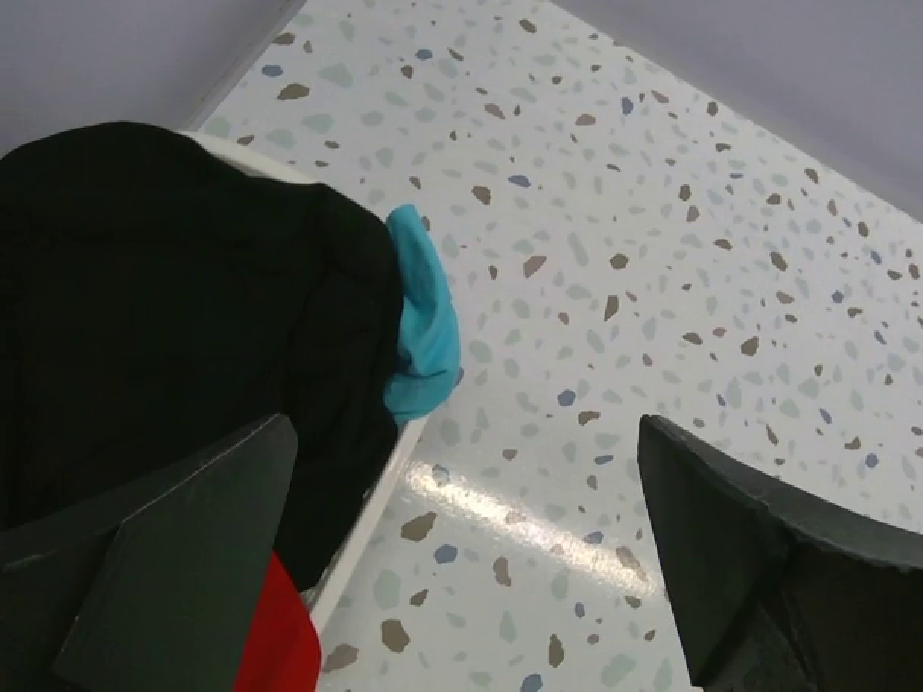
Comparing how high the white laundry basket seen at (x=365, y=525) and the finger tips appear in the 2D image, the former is lower.
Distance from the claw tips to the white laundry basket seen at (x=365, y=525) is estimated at 7.2 in.
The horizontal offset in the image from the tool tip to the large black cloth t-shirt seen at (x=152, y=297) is 6.4 in to the left.
